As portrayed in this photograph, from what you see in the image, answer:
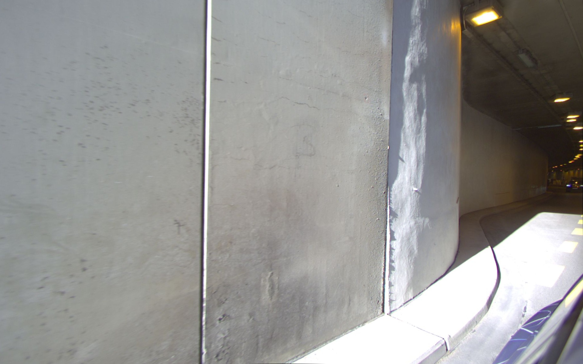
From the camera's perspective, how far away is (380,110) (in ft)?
9.67

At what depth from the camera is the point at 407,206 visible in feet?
11.0

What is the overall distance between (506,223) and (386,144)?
957 centimetres

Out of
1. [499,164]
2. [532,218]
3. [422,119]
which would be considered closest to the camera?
[422,119]

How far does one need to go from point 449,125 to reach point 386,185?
2.18 m

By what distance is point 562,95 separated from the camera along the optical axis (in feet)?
34.3

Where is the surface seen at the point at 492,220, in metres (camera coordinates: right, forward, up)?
(7.42, 10.89, -1.45)

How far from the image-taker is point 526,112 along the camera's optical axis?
45.6ft

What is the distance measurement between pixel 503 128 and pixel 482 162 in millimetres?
3883

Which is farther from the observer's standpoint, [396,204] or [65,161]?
[396,204]

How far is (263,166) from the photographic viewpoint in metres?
2.08

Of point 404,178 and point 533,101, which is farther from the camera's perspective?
point 533,101

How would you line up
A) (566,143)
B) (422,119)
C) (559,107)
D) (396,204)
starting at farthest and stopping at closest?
(566,143) → (559,107) → (422,119) → (396,204)

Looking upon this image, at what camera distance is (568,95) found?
1043 centimetres

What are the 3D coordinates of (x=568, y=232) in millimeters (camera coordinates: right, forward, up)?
(7888, 8454, -1466)

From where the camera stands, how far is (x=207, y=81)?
6.03 feet

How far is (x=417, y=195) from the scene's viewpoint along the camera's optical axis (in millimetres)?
3532

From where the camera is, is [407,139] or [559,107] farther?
[559,107]

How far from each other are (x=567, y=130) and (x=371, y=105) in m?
23.9

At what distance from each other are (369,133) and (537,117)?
1723 centimetres

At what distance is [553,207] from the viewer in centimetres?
1581

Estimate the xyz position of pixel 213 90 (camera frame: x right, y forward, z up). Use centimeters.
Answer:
(-45, 185, 52)

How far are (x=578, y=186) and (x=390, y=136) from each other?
49231mm
